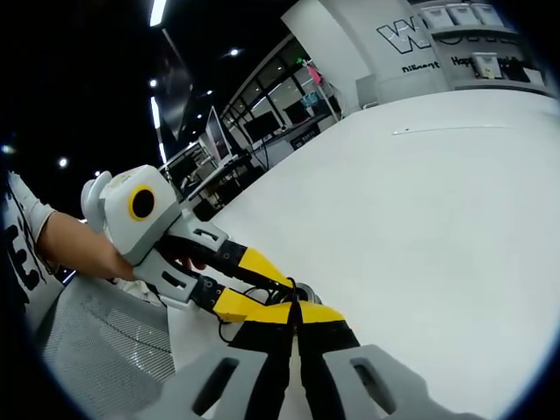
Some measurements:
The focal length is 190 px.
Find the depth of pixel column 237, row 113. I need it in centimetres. Maybe 440.4 cm.
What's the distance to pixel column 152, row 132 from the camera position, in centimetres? 301.0 cm or so.
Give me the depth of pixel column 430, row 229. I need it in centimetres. 12.3 cm from the camera.
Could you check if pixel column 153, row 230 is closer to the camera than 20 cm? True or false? True
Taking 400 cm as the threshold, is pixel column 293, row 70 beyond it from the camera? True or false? False
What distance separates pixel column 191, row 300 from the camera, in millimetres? 119 mm from the camera.
